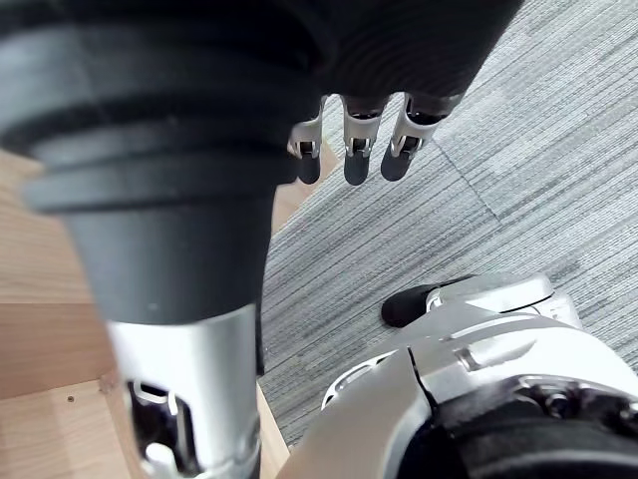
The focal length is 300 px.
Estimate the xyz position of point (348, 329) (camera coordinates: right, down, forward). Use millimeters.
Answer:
(80, 162, 622)

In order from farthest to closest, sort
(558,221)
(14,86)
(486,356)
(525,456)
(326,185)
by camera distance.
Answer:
(326,185) > (558,221) > (486,356) > (525,456) > (14,86)

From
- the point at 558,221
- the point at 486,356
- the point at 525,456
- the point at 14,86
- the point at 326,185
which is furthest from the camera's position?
the point at 326,185

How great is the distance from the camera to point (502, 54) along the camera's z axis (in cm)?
57.6

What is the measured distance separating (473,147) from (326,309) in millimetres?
433

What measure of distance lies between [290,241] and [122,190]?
64.9 centimetres

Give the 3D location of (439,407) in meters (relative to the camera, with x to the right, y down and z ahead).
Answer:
(0.034, 0.041, 0.079)

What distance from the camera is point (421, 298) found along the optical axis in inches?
21.82

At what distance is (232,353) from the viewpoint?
0.061 m

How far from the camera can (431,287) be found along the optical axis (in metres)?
0.544

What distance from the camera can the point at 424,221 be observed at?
23.25 inches

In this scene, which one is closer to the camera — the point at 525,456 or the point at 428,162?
the point at 525,456

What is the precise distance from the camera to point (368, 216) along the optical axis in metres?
0.635

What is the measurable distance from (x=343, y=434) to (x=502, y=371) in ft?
0.155

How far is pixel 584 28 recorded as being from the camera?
20.91 inches

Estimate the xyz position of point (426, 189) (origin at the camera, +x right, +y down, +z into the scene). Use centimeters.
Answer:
(23.1, -12.4, 59.7)

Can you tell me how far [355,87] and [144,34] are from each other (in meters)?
0.051

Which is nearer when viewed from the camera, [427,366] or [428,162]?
[427,366]

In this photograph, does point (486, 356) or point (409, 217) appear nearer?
point (486, 356)

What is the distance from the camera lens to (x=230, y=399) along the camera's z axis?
61 mm

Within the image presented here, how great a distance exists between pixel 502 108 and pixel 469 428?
669 millimetres

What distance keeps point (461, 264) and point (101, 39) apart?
1.982ft

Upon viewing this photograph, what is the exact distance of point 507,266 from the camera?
0.531 meters
